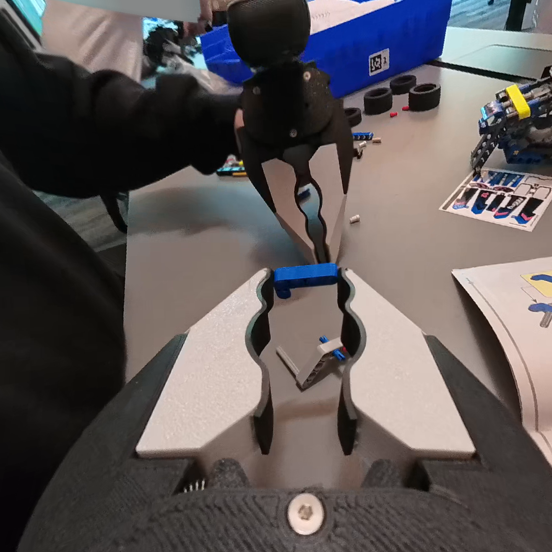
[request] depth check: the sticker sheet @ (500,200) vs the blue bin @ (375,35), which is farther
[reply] the blue bin
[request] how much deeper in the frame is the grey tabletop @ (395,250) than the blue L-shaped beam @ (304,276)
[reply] 125 mm
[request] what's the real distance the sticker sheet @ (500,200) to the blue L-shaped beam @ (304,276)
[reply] 244 mm
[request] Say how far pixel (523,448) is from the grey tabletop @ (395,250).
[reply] 228 mm
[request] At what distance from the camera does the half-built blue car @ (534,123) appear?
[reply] 273 mm
